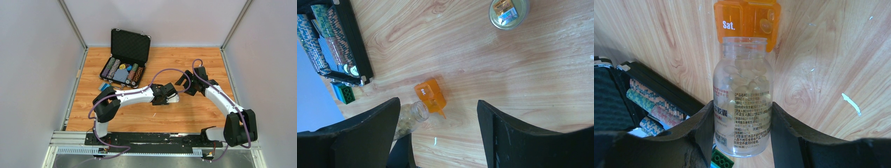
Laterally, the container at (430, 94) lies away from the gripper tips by 2 cm left.
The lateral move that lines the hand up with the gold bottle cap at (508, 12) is 7 cm right.
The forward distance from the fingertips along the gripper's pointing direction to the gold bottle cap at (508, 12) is 7 cm.
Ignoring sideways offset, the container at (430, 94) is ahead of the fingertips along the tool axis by 7 cm.
